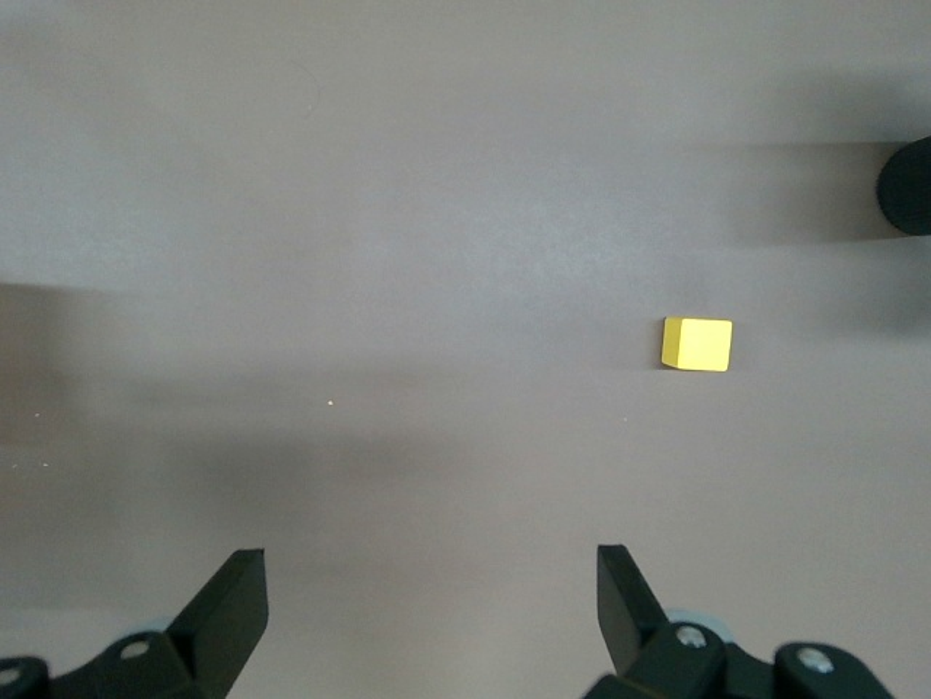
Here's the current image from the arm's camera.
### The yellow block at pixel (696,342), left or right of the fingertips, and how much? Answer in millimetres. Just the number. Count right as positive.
234

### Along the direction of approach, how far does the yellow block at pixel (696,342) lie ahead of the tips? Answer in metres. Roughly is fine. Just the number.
0.38

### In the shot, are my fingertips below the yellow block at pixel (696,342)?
yes

